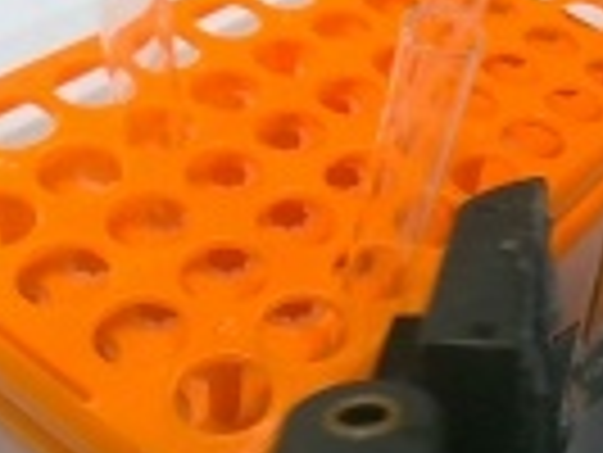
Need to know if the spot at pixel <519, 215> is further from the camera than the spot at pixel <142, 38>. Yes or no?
No
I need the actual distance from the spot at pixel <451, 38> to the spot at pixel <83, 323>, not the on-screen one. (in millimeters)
Approx. 93 mm
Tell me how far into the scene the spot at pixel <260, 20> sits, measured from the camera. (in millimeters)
Approx. 290 mm
